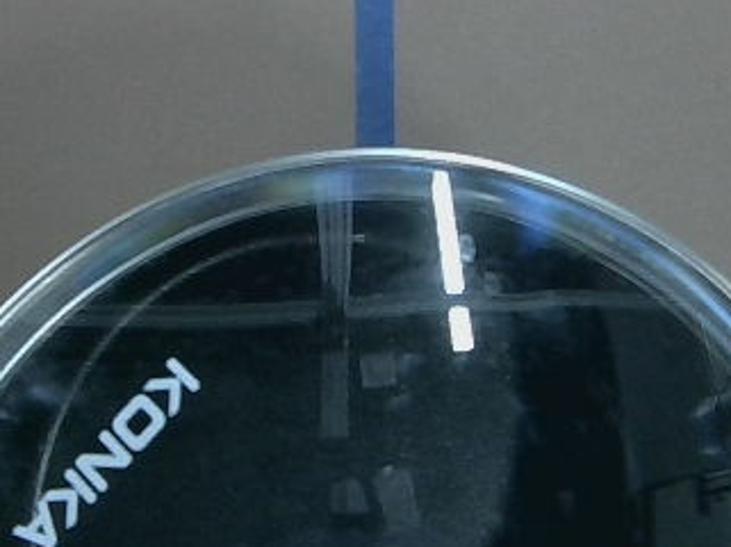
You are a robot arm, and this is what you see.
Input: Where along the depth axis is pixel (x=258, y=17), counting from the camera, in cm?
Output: about 26.4 cm
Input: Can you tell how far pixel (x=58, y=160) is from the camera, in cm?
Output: about 26.0 cm
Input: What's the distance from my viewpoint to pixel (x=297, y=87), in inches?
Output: about 10.5 in
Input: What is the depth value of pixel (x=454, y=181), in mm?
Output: about 202 mm
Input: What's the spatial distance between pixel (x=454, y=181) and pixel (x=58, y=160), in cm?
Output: about 11.1 cm
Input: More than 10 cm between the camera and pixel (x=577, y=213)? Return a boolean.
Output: true
